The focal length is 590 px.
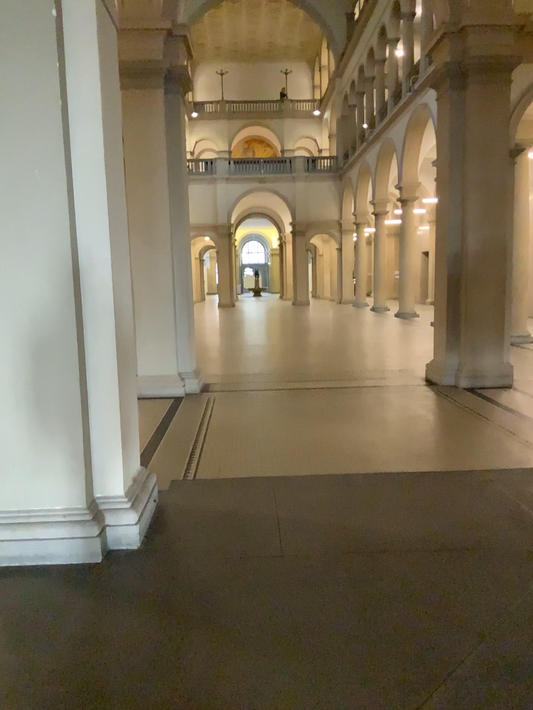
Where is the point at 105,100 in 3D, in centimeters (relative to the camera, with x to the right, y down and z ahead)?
(-88, -136, 322)

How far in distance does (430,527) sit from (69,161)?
294cm

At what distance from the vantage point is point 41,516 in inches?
130

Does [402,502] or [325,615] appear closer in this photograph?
[325,615]

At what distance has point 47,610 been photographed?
108 inches

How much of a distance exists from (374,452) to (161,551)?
2.23 metres

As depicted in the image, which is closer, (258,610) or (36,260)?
(258,610)

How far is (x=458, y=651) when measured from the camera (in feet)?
7.87

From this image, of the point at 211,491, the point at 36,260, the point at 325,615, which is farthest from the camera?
the point at 211,491

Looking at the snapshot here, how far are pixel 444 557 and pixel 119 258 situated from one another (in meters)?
2.44

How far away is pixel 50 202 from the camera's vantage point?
3.11 m

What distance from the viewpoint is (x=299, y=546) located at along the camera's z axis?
3350mm

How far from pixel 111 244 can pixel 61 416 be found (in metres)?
0.99

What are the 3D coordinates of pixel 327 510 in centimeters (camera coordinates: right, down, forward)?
(41, 107, 387)

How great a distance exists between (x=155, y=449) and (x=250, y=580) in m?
2.09

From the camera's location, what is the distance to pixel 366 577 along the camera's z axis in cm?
299

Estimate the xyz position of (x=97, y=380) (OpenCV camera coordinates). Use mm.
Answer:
(-953, 186, 3332)

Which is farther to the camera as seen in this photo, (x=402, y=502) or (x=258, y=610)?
(x=402, y=502)

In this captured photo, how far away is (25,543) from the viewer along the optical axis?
3.26m

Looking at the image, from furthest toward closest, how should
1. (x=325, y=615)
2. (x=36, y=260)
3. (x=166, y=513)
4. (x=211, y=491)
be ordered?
(x=211, y=491) → (x=166, y=513) → (x=36, y=260) → (x=325, y=615)

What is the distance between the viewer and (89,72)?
10.3ft

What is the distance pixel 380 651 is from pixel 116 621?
1.17 m

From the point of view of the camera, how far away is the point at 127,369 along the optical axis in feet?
11.6
